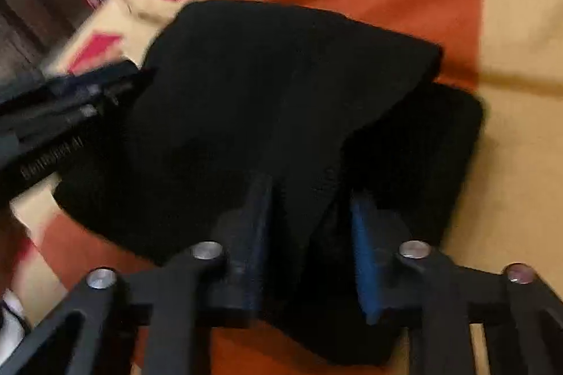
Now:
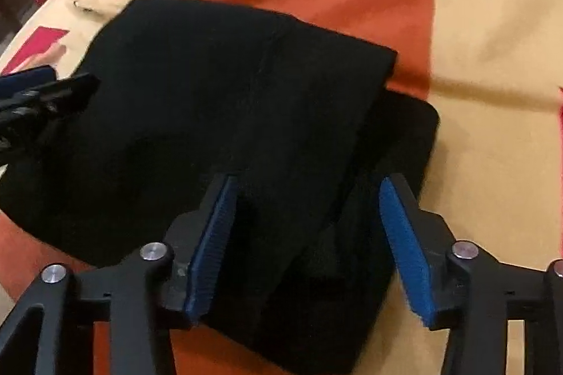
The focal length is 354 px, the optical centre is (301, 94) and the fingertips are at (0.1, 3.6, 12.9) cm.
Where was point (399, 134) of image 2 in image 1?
[448, 127]
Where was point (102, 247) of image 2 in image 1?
[162, 240]
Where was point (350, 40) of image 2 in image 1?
[392, 36]
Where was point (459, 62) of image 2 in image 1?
[508, 54]
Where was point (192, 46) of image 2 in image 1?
[248, 45]
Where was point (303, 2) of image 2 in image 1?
out of view
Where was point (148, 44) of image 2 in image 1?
[205, 44]
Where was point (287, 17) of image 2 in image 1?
[334, 16]
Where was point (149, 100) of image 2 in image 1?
[208, 97]
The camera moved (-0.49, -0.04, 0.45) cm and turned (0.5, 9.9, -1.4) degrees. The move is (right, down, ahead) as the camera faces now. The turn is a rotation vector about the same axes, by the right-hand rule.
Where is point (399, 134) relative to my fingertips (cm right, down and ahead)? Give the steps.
Match in image 1: (448, 127)
Lens distortion: too large to triangulate
Depth ≈ 14.4 cm
Right of the camera = (x - centre x) × depth / focal length = (399 - 301) × 14.4 / 354 = 4.0 cm
Down from the camera = (y - centre y) × depth / focal length = (134 - 94) × 14.4 / 354 = 1.6 cm
Offset = (right, down, depth) - fingertips = (4.0, 1.6, 14.4) - (0.1, 3.6, 12.9) = (3.9, -2.0, 1.5) cm
Is that point where the fingertips would close? no
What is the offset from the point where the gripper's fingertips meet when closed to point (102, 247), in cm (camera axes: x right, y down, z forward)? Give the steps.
Match in image 1: (162, 240)
Lens distortion: too large to triangulate
Depth ≈ 13.2 cm
Right of the camera ≈ -9.1 cm
Down from the camera ≈ 7.0 cm
Offset = (right, down, depth) - fingertips = (-9.1, 7.0, 13.2) - (0.1, 3.6, 12.9) = (-9.2, 3.4, 0.3) cm
Is that point where the fingertips would close? no
